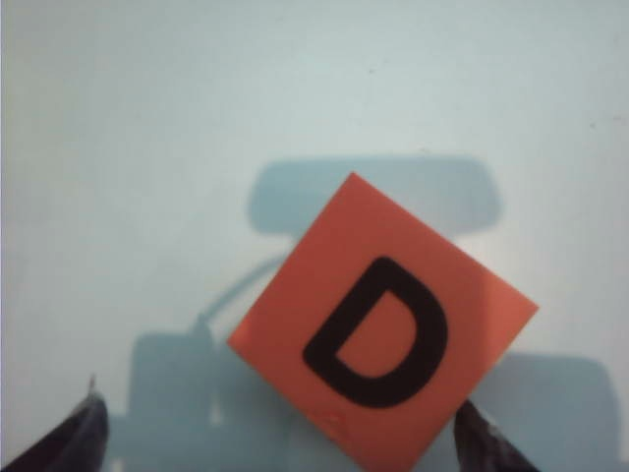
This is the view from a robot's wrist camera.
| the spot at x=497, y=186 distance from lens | 0.146 m |
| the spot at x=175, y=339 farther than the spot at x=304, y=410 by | 0.060 m |
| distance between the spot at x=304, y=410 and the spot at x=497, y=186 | 0.094 m |
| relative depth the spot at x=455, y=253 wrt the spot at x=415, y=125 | -0.054 m |
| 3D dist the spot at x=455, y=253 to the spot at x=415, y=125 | 0.068 m |
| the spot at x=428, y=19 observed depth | 0.155 m |
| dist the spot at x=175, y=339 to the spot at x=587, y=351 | 0.137 m |
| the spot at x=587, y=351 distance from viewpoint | 0.138 m |
